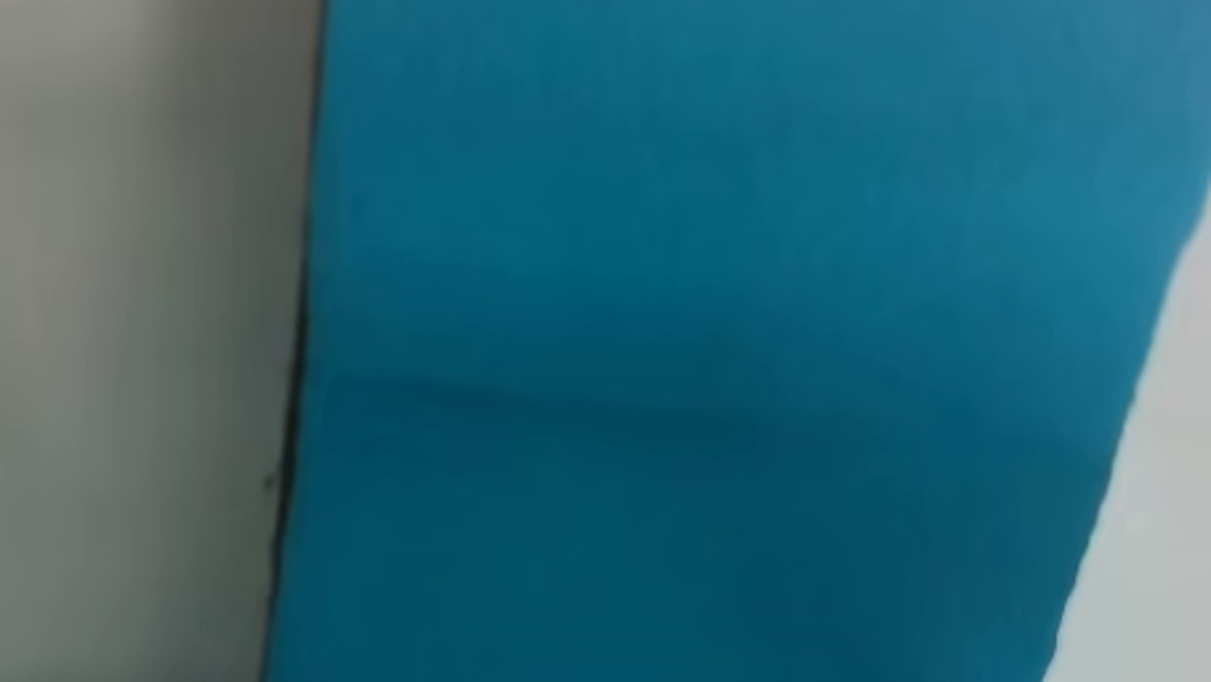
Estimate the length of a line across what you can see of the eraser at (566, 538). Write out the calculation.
Physical span ≈ 5.3 cm
Edges: (288, 512), (1070, 586)
Apparent span = √((1070 − 288)² + (586 − 512)²) = 785 px
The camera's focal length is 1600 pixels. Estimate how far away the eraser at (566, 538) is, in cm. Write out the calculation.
Distance = focal length × physical span / apparent span = 1600 × 5.3 / 785 = 10.8 cm
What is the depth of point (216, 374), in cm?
10.7
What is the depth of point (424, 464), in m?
0.10
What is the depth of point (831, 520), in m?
0.11
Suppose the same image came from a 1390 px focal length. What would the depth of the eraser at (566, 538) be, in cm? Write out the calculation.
Distance = focal length × physical span / apparent span = 1390 × 5.3 / 785 = 9.4 cm
